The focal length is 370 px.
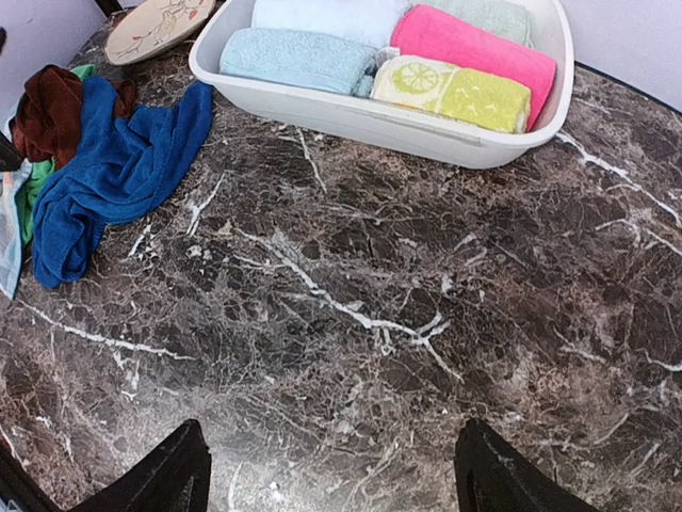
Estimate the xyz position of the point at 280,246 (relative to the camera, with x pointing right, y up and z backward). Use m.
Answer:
(-0.043, 0.008, -0.312)

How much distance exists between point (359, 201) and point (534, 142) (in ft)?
0.507

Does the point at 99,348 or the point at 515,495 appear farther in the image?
the point at 99,348

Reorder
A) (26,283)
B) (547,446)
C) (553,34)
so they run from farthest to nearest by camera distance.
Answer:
(26,283), (553,34), (547,446)

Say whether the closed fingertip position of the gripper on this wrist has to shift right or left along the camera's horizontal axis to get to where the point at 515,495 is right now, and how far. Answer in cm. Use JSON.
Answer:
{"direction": "right", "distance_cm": 3.8}

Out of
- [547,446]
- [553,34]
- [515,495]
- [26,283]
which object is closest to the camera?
[515,495]

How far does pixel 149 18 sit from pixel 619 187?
2.286 ft

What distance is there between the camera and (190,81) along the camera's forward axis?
1.321 feet

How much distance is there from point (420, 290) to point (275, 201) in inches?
5.93

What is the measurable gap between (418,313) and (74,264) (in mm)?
342

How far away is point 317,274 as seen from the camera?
300 mm

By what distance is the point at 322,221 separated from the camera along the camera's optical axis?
31.4cm

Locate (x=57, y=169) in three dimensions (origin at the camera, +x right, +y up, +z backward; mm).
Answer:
(-347, 111, -363)

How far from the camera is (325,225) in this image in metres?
0.313

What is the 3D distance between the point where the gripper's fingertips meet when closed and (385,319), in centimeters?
19.2

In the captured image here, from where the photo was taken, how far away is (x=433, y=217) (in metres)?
0.302

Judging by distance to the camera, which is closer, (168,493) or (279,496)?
(168,493)

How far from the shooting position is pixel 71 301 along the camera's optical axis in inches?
12.90

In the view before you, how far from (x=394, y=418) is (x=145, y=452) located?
8.77 inches

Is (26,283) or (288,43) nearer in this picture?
(288,43)

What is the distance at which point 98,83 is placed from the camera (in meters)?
0.364

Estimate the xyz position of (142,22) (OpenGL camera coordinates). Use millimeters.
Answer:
(-312, 385, -462)

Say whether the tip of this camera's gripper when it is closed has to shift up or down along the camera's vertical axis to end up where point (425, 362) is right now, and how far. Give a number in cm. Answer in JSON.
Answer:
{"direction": "down", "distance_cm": 2.9}

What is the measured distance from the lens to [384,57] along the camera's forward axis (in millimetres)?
305

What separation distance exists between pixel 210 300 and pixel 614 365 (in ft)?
1.172

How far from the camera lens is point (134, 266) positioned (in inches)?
12.93

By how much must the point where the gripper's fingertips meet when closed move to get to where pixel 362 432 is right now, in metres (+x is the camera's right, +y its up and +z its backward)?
(0.024, -0.081, -0.161)
